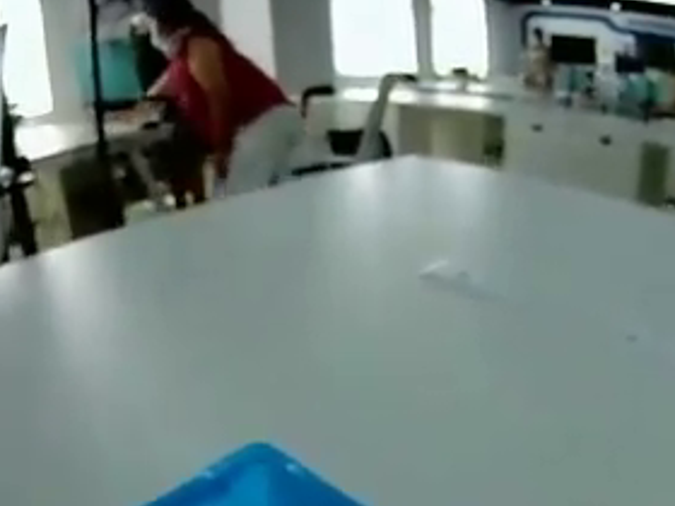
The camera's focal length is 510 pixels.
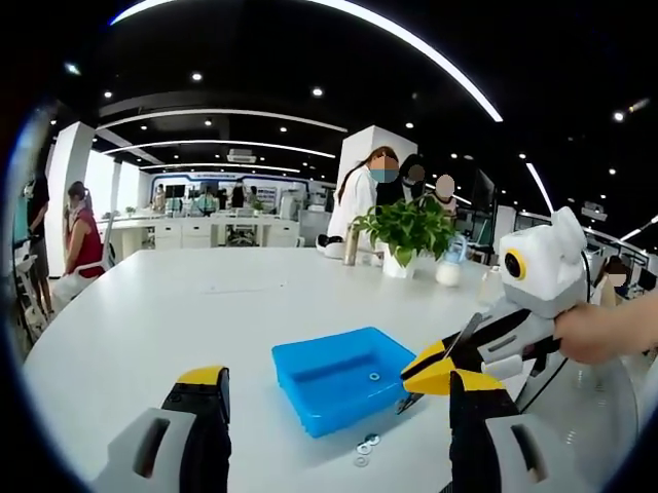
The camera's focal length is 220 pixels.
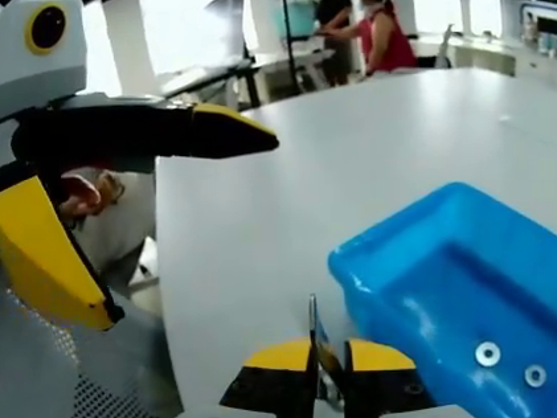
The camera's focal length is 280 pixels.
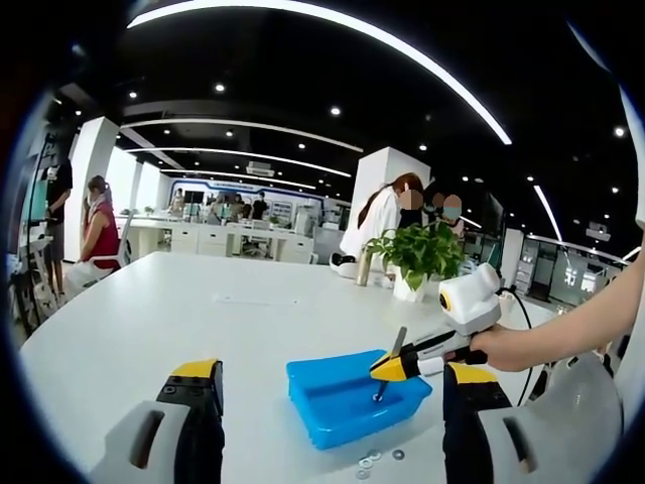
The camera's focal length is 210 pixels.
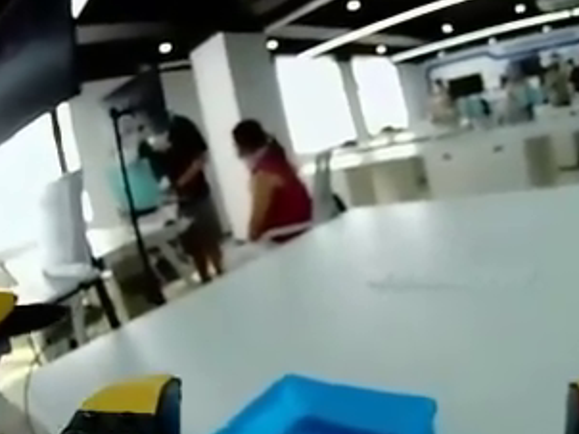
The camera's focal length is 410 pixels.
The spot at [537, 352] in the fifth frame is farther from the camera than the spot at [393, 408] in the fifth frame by 50 mm.
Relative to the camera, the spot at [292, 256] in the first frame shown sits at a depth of 611 mm.
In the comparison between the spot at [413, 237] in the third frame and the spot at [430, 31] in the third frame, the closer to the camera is the spot at [413, 237] in the third frame.
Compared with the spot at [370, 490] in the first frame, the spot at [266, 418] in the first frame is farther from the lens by 63 mm.
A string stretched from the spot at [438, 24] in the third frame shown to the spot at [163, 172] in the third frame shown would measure 5279 mm.
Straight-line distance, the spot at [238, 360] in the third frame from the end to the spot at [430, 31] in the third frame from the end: 5305 mm.
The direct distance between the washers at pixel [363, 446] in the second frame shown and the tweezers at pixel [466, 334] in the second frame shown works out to 158 mm.
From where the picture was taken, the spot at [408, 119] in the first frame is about 3177 mm away.
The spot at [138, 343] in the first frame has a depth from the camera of 420 mm.
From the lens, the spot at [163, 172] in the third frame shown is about 459 mm away.
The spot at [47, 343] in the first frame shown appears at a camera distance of 415 mm.
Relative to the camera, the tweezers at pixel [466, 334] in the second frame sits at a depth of 157 mm.
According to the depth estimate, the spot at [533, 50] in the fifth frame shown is 4174 mm from the camera.
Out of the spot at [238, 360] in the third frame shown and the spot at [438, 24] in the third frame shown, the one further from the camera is the spot at [438, 24] in the third frame shown.
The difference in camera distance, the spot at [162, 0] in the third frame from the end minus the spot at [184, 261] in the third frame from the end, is 2603 mm.
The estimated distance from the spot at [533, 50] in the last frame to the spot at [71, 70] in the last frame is 5255 mm.
